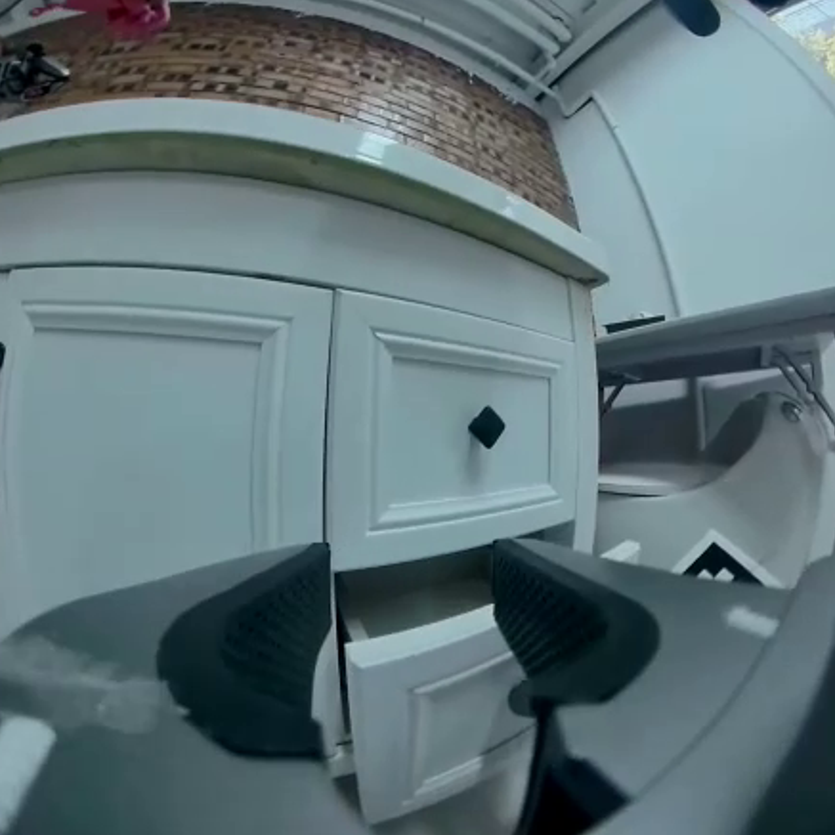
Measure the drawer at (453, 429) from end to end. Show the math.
True size ≈ 21.0 cm
Opposite edges: (449, 550), (457, 314)
Size in the image = √((457 − 449)² + (550 − 314)²) = 236 px
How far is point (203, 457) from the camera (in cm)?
16.9
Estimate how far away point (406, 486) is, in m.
0.226
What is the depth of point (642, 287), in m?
0.905
